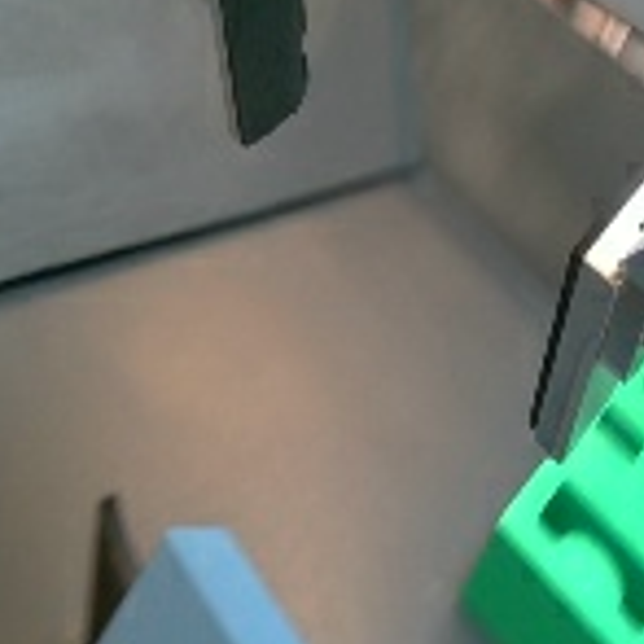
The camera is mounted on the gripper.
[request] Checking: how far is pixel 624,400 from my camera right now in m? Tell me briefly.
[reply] The range from the camera to pixel 624,400 is 0.411 m.
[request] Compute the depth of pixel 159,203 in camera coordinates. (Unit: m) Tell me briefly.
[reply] Pixel 159,203 lies at roughly 0.442 m from the camera.
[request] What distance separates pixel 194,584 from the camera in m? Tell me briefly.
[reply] In camera coordinates, pixel 194,584 has a depth of 0.185 m.
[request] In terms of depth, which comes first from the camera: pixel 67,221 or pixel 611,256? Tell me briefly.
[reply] Between pixel 67,221 and pixel 611,256, the one more in the foreground is pixel 611,256.
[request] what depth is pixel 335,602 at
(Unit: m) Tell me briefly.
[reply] Pixel 335,602 lies at roughly 0.325 m from the camera.
